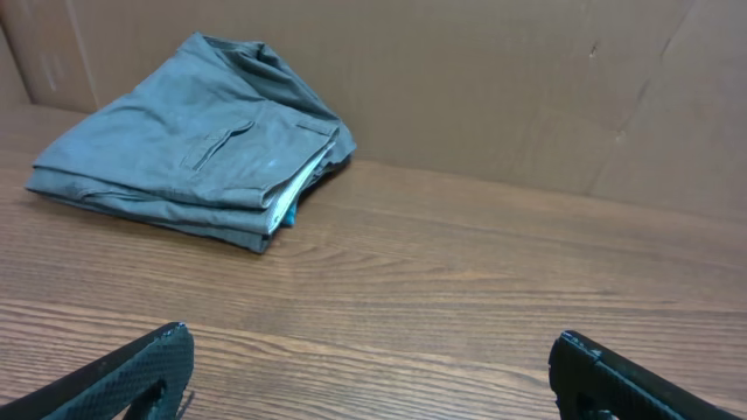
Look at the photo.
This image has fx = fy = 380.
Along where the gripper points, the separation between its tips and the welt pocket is 34 cm.
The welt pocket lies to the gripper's left.
